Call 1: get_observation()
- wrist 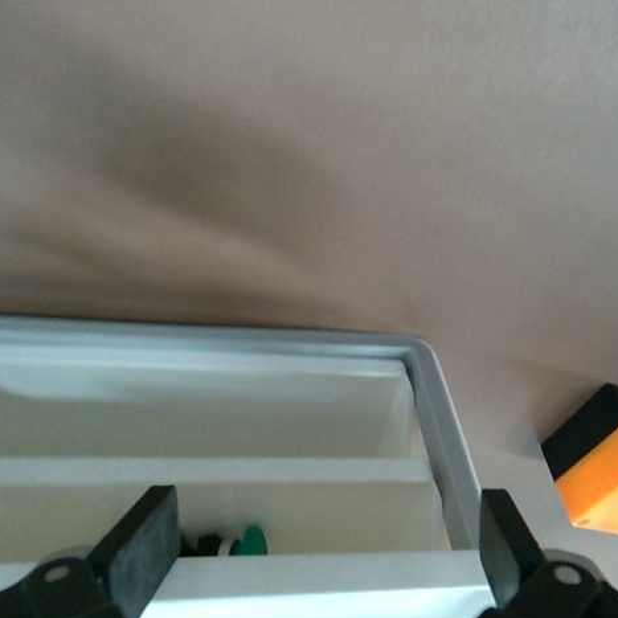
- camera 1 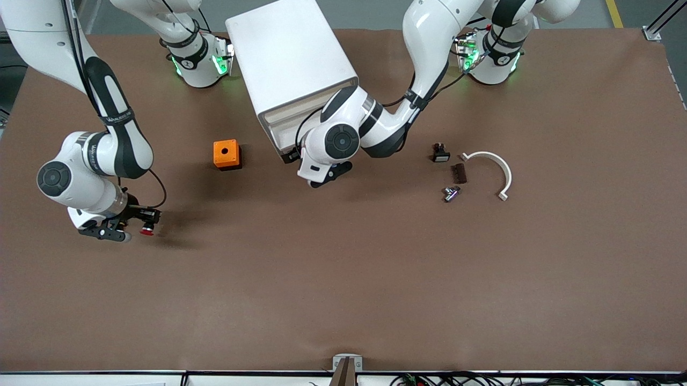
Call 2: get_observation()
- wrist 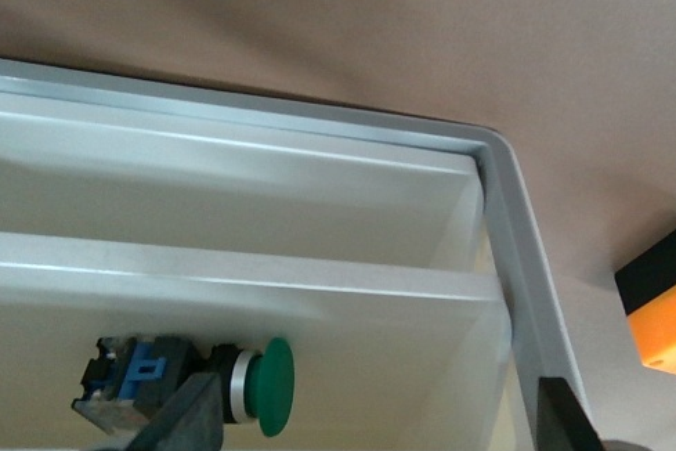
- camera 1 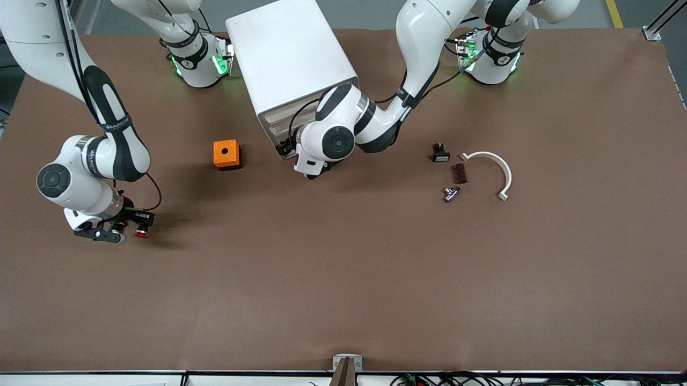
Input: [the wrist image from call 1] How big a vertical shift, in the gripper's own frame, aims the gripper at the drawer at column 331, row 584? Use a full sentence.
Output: The gripper-frame vertical offset from the gripper line to the drawer at column 331, row 584 comes out to 1.1 inches down.
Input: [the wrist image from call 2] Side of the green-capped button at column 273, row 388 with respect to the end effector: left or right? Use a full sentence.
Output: To bring the tool in line with the green-capped button at column 273, row 388, nudge it left.
